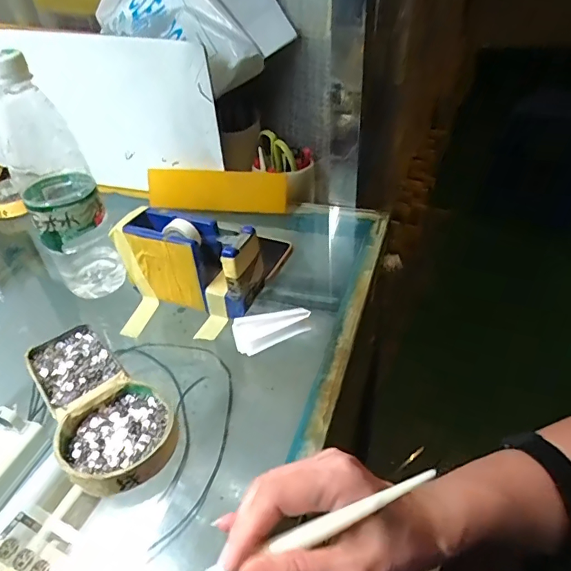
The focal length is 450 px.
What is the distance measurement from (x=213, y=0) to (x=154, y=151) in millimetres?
196

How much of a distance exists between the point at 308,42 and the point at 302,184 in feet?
0.56

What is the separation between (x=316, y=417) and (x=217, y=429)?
223mm

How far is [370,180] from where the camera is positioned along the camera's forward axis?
118.0 centimetres

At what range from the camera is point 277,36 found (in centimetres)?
57.1

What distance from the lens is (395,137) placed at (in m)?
1.02

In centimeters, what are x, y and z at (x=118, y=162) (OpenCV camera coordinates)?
(-23.6, -17.4, 64.7)

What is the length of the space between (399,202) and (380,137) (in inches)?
9.23

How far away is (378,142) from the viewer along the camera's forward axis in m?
1.03

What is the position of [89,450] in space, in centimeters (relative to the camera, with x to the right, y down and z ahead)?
(-14.1, 11.9, 32.5)

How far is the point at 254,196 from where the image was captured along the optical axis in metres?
0.58

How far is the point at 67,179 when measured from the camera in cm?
45.4

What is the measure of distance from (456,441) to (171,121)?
1.04 meters

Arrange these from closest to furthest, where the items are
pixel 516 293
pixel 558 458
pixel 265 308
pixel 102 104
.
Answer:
pixel 558 458, pixel 102 104, pixel 265 308, pixel 516 293

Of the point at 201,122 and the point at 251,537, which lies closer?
the point at 251,537

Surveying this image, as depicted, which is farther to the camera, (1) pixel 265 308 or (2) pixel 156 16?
(1) pixel 265 308

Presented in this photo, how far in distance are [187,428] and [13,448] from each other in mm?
191

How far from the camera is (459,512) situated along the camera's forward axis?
0.28 meters

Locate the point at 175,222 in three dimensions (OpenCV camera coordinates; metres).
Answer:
(-0.103, -0.059, 0.426)

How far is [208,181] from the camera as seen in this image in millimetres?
590

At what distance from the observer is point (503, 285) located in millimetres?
1714

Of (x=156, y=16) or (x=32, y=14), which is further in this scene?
(x=32, y=14)

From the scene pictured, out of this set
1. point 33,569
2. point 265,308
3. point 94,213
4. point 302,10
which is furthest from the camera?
point 265,308
